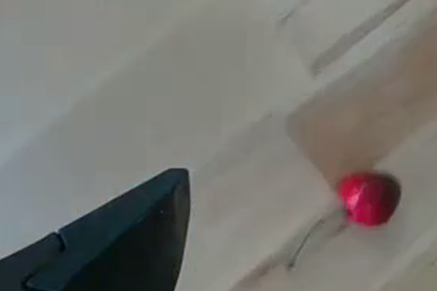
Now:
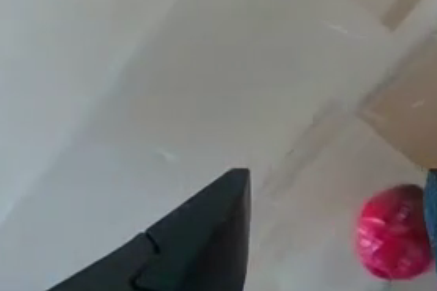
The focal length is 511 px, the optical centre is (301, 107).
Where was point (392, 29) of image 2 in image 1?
[314, 74]
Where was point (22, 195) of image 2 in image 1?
[17, 148]
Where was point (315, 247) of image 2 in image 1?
[236, 214]
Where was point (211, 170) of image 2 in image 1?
[173, 149]
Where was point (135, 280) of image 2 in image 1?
on the gripper
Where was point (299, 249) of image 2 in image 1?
[225, 214]
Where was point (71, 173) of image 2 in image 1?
[63, 136]
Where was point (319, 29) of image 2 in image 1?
[268, 65]
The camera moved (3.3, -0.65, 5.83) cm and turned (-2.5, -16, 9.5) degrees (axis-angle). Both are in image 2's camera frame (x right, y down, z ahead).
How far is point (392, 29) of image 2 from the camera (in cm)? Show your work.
In image 1: (314, 74)
Lens distortion: small
Without the rotation = (314, 74) rotated by (2.5, 16, -9.5) degrees = (453, 35)
Parallax in x = 453 − 392 = 61 px
Pixels from centre = 453 − 301 = 152 px
Depth = (focal length × move right − pixels from centre × move ahead) ÷ parallax = (511 × 3.3 − 152 × 5.83) ÷ 61 = (1686.3 − 886.16) ÷ 61 = 800.14 ÷ 61 = 13.1 cm
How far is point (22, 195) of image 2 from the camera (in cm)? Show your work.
In image 1: (17, 148)
Lens distortion: small
Without the rotation = (17, 148) rotated by (2.5, 16, -9.5) degrees = (190, 153)
Parallax in x = 190 − 22 = 168 px
Pixels from centre = 190 − 301 = -111 px
Depth = (focal length × move right − pixels from centre × move ahead) ÷ parallax = (511 × 3.3 − (-111) × 5.83) ÷ 168 = (1686.3 − (-647.13)) ÷ 168 = 2333.43 ÷ 168 = 13.9 cm
